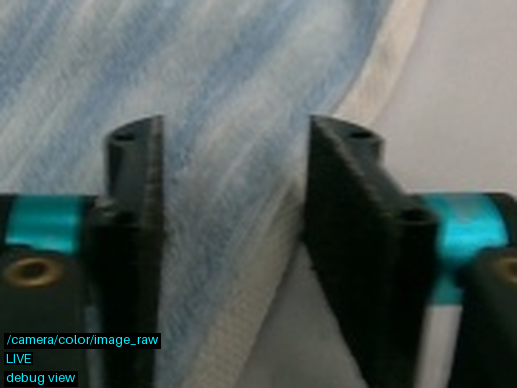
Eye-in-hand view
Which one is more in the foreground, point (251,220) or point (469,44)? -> Point (251,220).
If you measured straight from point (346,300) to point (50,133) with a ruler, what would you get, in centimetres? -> Approx. 5.5 cm.
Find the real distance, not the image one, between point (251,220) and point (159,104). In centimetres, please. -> Approx. 2.6 cm.
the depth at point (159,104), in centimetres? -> Approx. 10.4 cm.
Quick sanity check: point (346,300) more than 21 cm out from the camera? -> No.
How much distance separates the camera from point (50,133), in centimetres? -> Approx. 10.2 cm.
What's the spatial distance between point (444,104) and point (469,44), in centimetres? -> Approx. 1.6 cm.
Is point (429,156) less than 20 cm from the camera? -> Yes.
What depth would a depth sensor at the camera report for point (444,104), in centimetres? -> Approx. 12.3 cm.
